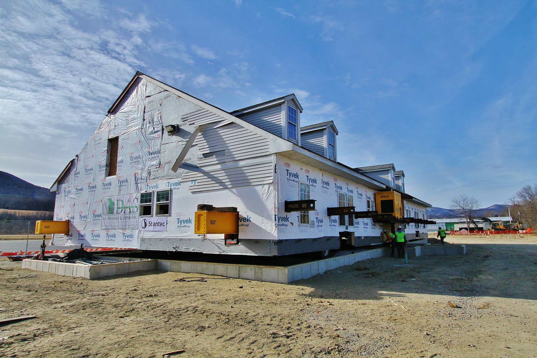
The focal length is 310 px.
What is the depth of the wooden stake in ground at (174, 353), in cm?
409.8
